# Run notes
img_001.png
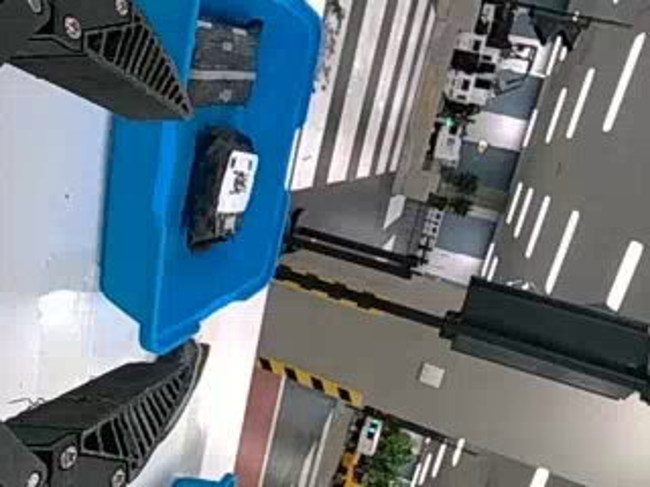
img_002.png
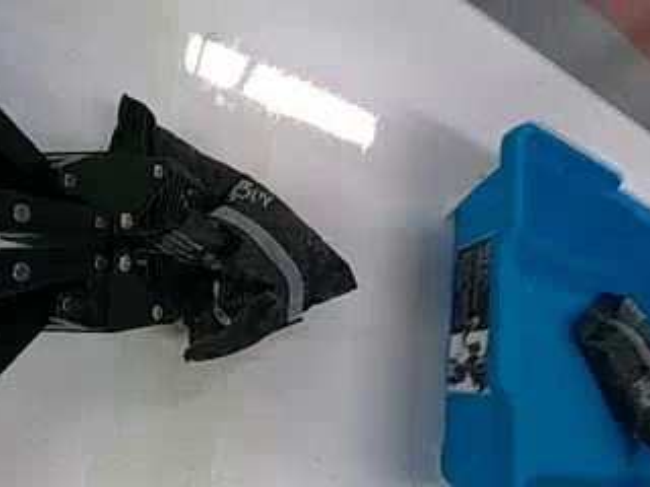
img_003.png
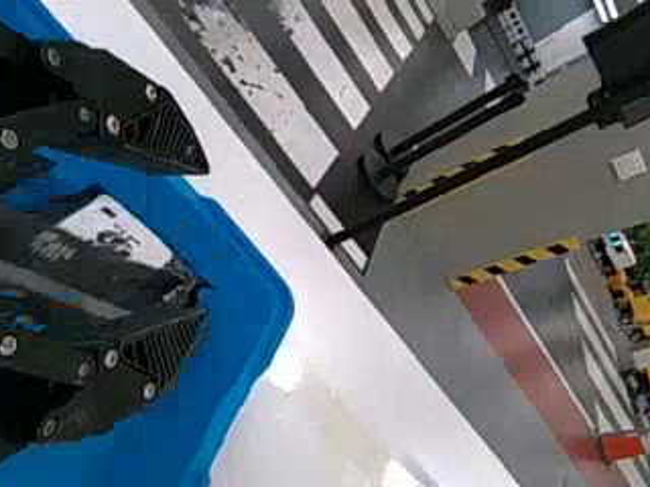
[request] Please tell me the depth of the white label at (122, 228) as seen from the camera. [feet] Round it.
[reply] 1 foot from the camera.
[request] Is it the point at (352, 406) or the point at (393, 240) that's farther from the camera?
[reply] My answer is the point at (393, 240).
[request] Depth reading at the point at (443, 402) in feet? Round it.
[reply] The point at (443, 402) sits about 2 feet away.
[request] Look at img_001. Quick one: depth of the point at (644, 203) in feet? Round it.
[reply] Looks like 13 feet.
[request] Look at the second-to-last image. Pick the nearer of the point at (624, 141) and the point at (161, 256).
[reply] The point at (161, 256) is closest.
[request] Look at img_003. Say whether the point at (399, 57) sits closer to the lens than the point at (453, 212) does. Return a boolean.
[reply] false
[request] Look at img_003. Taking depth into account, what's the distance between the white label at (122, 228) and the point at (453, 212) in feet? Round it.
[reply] They're about 8 feet apart.
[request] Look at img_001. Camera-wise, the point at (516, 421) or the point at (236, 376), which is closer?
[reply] Closer: the point at (236, 376)
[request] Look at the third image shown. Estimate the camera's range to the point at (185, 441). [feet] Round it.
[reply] 1 foot, roughly.
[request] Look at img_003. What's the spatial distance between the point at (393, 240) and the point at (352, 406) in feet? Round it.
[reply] It comes to 6 feet.
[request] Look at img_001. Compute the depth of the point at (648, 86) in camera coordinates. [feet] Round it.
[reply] 16 feet.
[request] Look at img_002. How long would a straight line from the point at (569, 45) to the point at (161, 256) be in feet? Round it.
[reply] I'd say 8 feet.
